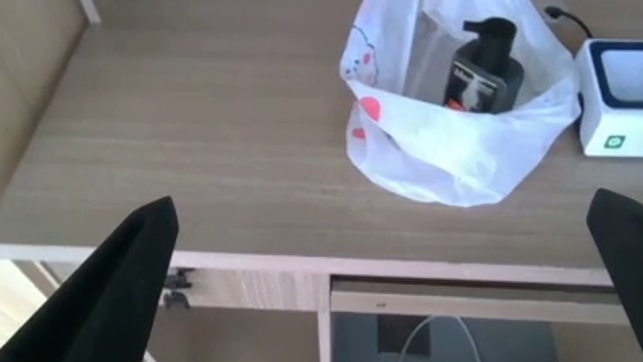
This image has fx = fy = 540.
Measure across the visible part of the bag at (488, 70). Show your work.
Real size ≈ 23.1 cm
Opposite edges: (340, 70), (574, 70)
Apparent size = 574 - 340 = 234 px
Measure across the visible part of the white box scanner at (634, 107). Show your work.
Real size ≈ 11.9 cm
Opposite edges: (634, 41), (634, 155)
Apparent size = 155 - 41 = 114 px
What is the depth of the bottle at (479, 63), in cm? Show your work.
Real size ≈ 5.9 cm
Opposite edges: (455, 59), (522, 72)
Apparent size = sqrt((522 - 455)^2 + (72 - 59)^2) = 68 px
Distance from the camera = focal length * real size / apparent size = 540 * 5.9 / 68 = 46.9 cm
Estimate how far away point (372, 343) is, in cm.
117.4
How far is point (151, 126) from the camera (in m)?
0.563
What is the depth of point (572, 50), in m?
0.644
